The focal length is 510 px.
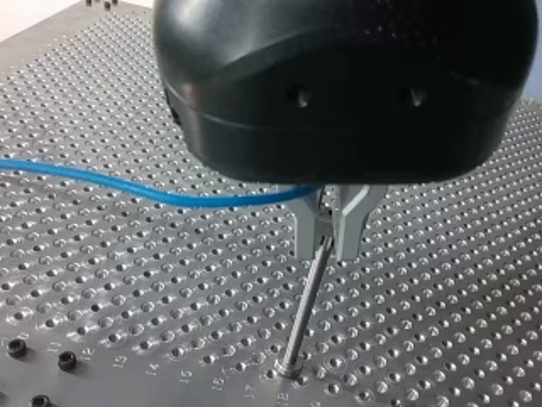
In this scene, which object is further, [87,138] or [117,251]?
[87,138]

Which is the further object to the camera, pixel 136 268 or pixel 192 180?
pixel 192 180

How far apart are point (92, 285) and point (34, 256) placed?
49mm

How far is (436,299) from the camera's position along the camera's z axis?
1.320 feet

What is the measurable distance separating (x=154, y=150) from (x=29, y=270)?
18.9cm

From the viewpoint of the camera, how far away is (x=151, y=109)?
0.576 metres

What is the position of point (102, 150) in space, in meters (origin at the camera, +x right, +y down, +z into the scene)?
(-0.159, -0.050, 0.494)

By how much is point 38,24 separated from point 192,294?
1.753ft

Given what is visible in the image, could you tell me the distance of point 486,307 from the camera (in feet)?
1.325

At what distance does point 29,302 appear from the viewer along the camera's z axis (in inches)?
13.17

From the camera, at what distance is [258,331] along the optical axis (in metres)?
0.345

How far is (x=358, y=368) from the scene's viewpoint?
335mm

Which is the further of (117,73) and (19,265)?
(117,73)

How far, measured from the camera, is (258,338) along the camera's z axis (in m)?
0.341

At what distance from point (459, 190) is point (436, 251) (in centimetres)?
12.4

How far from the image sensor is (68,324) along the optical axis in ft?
1.068

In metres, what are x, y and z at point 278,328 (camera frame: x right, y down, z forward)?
(0.005, 0.086, 0.352)
